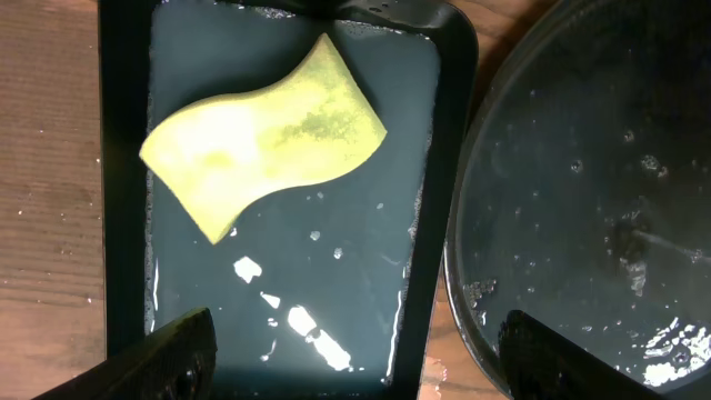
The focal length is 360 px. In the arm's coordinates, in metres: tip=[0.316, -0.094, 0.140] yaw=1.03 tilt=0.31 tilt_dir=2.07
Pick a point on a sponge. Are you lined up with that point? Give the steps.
Sponge: at (248, 145)
Going straight down, the gripper lands at: (321, 210)
Gap right in the image ≈ -0.041 m
Gap up in the image ≈ 0.043 m
Image right, in the arm's axes = (cos(yaw), sin(yaw)) = (cos(1.03), sin(1.03)) = (0.515, 0.857)
Image up, in the arm's axes = (-sin(yaw), cos(yaw)) = (-0.857, 0.515)
Move = gap right × image right + gap up × image up = -0.041 × (0.515, 0.857) + 0.043 × (-0.857, 0.515) = (-0.058, -0.013) m
Goal = tip + move = (0.316, -0.094) + (-0.058, -0.013) = (0.258, -0.107) m
Length of the move = √((-0.058)² + (-0.013)²) = 0.059 m
Lined up (within 0.02 m)? 0.059 ≥ 0.02, so no
